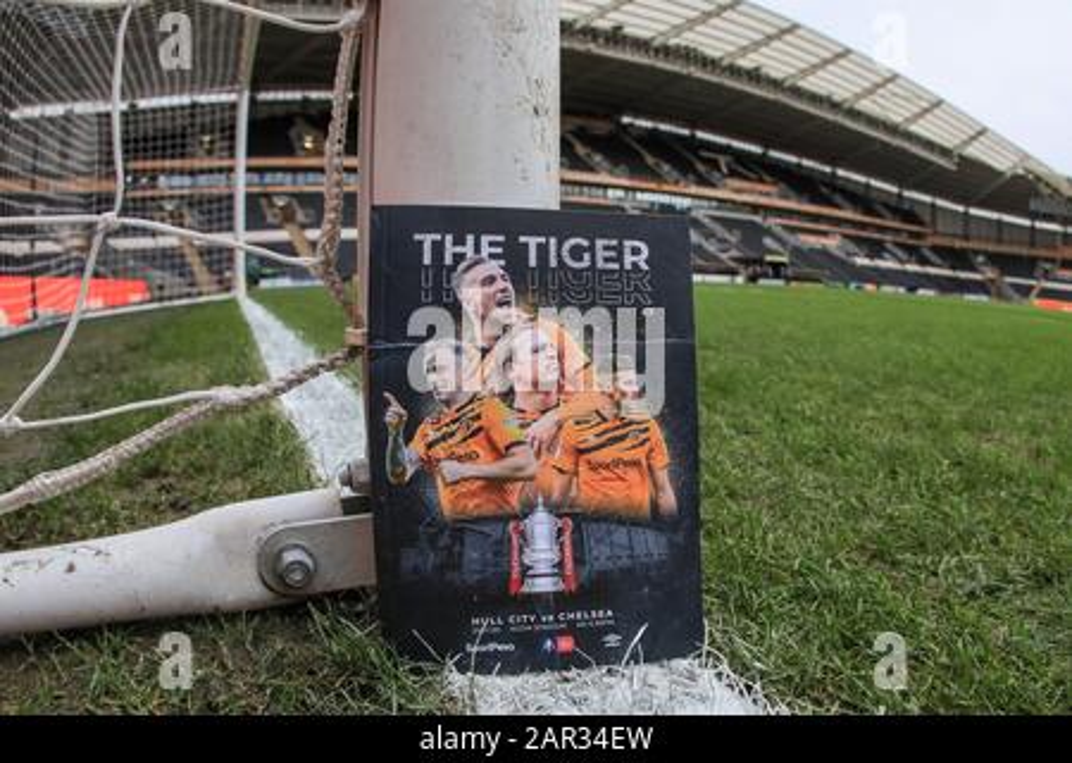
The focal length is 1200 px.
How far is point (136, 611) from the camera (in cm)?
64.1
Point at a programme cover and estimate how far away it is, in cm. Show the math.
Location: (534, 437)
Edge pixels: (515, 213), (553, 666)
Span in pixels = sqrt((553 - 515)^2 + (666 - 213)^2) = 455 px
True span: about 23.2 cm
Depth = focal length * true span / span in pixels = 1200 * 23.2 / 455 = 61.2 cm
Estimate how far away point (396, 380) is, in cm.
60.1
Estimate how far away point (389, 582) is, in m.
0.60
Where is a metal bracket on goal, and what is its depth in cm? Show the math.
Location: (325, 547)
Edge pixels: (272, 590), (370, 487)
Span in pixels = sqrt((370 - 272)^2 + (590 - 487)^2) = 142 px
True span: about 7.7 cm
Depth = focal length * true span / span in pixels = 1200 * 7.7 / 142 = 65.1 cm
